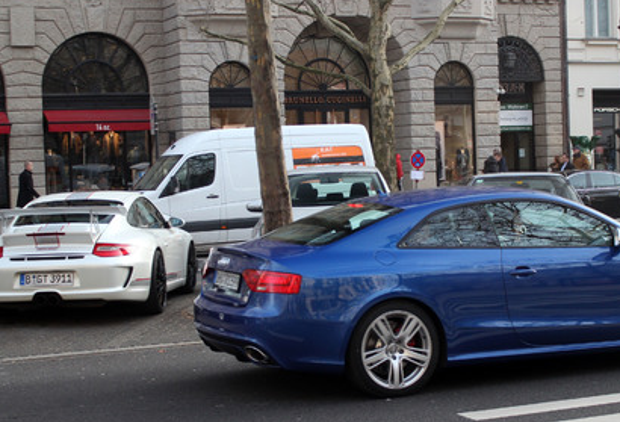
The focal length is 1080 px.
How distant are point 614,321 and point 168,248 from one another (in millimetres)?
6234

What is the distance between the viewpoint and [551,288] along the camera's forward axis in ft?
24.5

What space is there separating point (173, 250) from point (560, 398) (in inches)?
262

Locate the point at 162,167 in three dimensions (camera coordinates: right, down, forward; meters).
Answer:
(-2.60, -0.77, 19.19)

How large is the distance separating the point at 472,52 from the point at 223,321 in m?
28.1

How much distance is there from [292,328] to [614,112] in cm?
3221

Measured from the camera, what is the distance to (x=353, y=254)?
7.13 metres

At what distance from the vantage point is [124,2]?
31199 millimetres

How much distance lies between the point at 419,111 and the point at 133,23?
898 cm

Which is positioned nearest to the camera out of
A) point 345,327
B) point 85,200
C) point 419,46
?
point 345,327

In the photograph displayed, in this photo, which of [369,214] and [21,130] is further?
[21,130]

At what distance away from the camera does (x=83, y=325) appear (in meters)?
11.2

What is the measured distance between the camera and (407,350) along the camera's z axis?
716cm

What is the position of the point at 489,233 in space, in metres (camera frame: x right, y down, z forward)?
(1.25, 0.16, 7.53)

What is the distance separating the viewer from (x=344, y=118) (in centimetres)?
3442

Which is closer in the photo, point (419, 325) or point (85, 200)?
point (419, 325)

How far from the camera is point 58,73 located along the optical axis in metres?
30.9

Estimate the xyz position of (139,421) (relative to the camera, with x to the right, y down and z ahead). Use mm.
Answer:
(-1068, 1320, 6819)

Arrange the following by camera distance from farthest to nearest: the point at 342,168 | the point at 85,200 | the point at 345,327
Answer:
the point at 342,168
the point at 85,200
the point at 345,327

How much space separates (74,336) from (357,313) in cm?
457

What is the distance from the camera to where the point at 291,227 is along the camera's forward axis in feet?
26.6

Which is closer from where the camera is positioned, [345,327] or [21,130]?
[345,327]

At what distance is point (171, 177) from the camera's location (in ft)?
61.5
